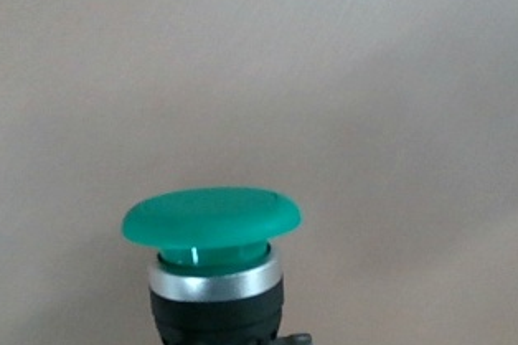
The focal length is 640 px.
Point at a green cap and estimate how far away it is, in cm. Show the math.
Position in the image: (210, 228)
Edge pixels: (128, 237), (299, 223)
Size in the image = √((299 - 128)² + (237 - 223)²) = 172 px
Physical size ≈ 3.7 cm
Distance = focal length · physical size / size in the image = 640 · 3.7 / 172 = 13.8 cm
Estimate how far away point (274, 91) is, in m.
0.237
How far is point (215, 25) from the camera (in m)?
0.232
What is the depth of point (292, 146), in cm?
24.1
